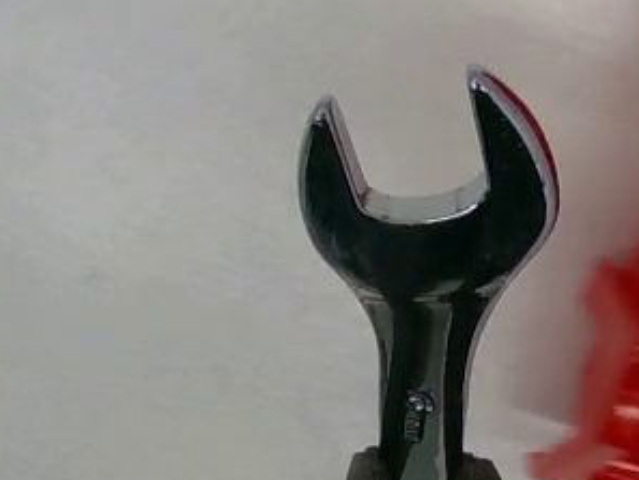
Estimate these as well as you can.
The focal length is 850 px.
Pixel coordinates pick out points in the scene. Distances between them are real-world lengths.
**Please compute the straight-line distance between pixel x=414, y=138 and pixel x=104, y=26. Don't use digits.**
Nine centimetres

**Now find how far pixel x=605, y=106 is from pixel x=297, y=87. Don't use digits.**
Nine centimetres

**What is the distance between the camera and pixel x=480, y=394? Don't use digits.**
Twenty-seven centimetres

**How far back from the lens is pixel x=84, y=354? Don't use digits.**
Twenty-eight centimetres

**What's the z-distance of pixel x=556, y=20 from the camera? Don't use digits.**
Twenty-four centimetres

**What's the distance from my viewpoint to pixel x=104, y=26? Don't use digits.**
Twenty-six centimetres

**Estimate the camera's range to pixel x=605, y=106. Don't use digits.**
Twenty-four centimetres

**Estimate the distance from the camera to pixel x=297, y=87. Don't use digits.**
Twenty-five centimetres

